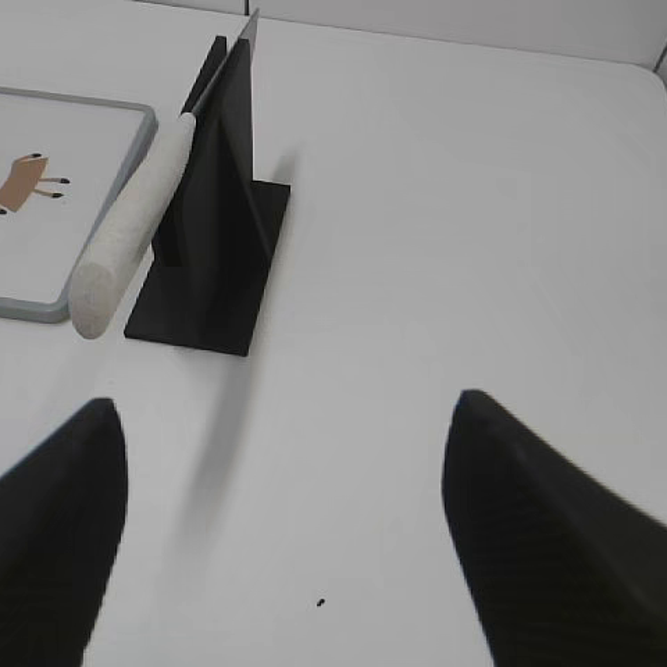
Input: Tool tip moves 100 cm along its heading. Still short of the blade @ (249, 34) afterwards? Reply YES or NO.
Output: NO
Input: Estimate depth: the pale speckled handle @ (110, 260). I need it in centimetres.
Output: Approximately 26.1 cm
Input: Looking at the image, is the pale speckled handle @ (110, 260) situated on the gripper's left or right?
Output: Left
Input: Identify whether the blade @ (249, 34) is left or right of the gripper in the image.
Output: Left
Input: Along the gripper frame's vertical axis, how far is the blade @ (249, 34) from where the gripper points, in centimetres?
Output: Up: 5.1 cm
